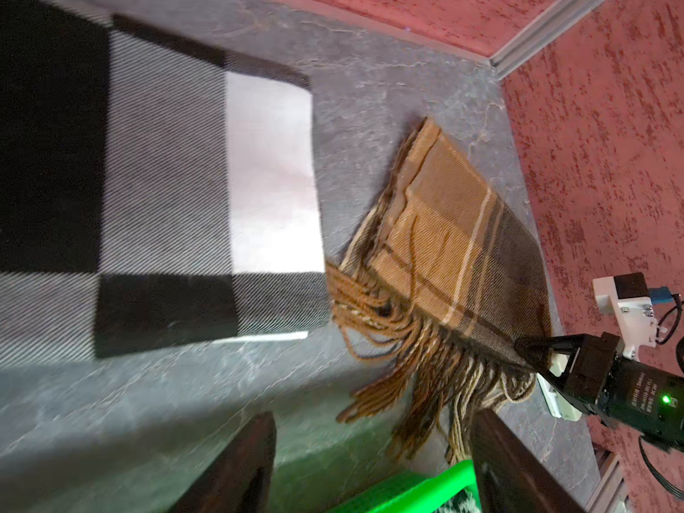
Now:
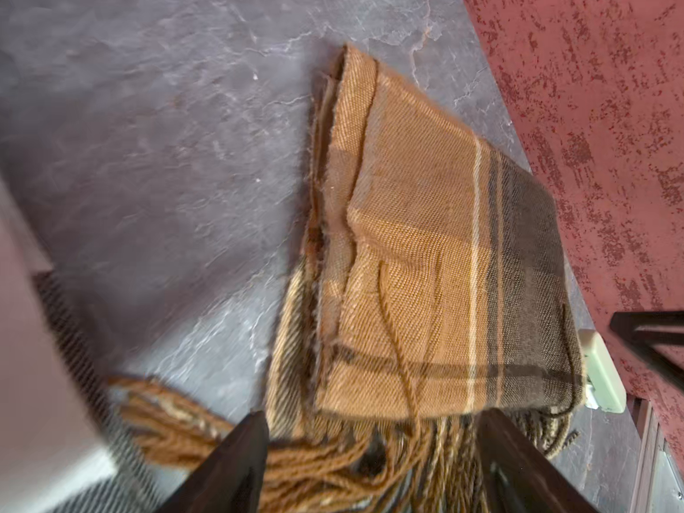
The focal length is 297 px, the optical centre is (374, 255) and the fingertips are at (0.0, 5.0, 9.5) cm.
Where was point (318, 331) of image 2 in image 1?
[377, 235]
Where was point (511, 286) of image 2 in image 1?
[492, 277]
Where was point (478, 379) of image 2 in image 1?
[457, 310]
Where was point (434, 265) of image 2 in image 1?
[444, 236]
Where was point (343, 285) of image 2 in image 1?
[395, 220]
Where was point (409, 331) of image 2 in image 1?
[422, 257]
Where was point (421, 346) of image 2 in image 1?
[426, 269]
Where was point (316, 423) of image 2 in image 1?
[364, 276]
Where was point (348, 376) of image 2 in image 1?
[387, 258]
